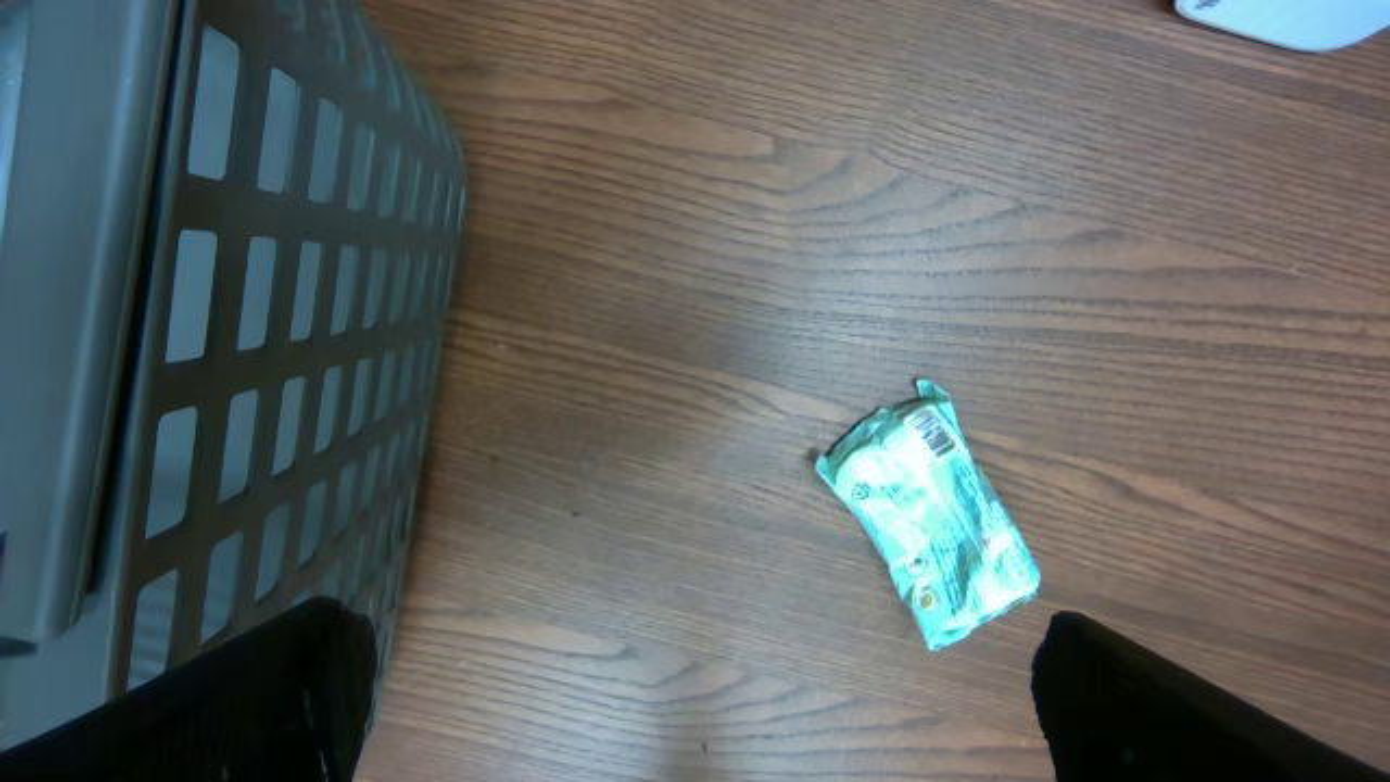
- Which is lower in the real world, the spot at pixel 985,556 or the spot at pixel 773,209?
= spot at pixel 773,209
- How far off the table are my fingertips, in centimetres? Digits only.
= 28.3
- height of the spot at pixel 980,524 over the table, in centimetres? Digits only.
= 3.0
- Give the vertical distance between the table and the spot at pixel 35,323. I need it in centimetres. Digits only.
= 28.0
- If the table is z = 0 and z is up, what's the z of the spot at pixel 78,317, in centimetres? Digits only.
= 27.9
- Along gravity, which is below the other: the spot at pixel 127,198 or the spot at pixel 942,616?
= spot at pixel 942,616
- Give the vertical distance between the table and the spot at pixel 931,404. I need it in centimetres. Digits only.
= 1.9
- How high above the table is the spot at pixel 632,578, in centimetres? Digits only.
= 0.0
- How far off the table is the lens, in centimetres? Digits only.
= 37.3
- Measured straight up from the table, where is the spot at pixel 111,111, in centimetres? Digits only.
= 27.8
